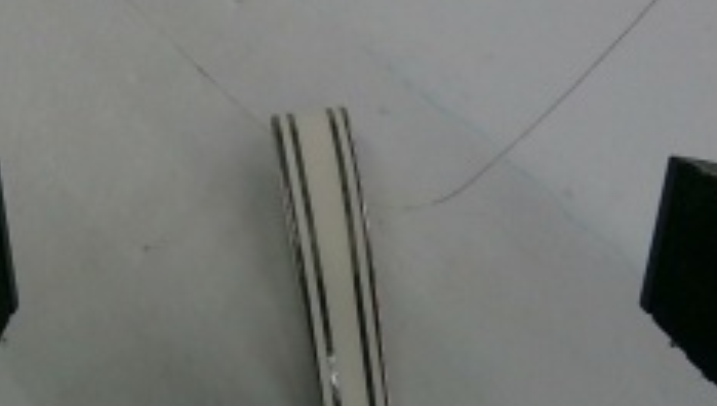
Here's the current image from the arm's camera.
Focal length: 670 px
1. What's the depth of the spot at pixel (155,161) in this frame? [mm]
165
2. Where along the depth axis is the spot at pixel (287,278), counting from the camera? [mm]
158
3. Checking: how far is the spot at pixel (576,275) from my camera right now? [mm]
167
4. Camera distance of the spot at pixel (638,259)? [mm]
170
5. Does the spot at pixel (469,287) appear deeper in the image than the spot at pixel (613,69)? Return a boolean.
false
6. How far does the camera sit from the spot at pixel (183,164)? [mm]
165
7. In three-dimensional space, how far apart are the spot at pixel (155,161) and the spot at pixel (613,69)? [mm]
124
